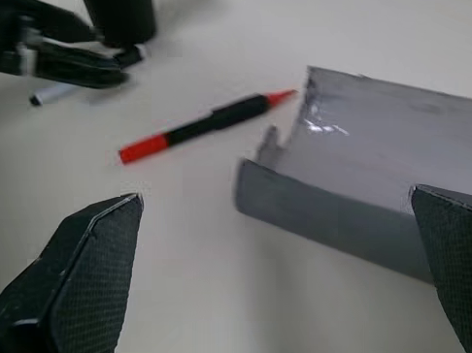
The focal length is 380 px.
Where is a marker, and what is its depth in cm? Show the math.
Location: (223, 117)
Edge pixels: (119, 155), (295, 91)
Span in pixels = √((295 - 119)² + (155 - 91)²) = 187 px
Real span ≈ 13.9 cm
Distance = focal length · real span / span in pixels = 380 · 13.9 / 187 = 28.2 cm
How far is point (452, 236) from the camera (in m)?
0.081
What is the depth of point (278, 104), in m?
0.289
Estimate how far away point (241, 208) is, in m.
0.214
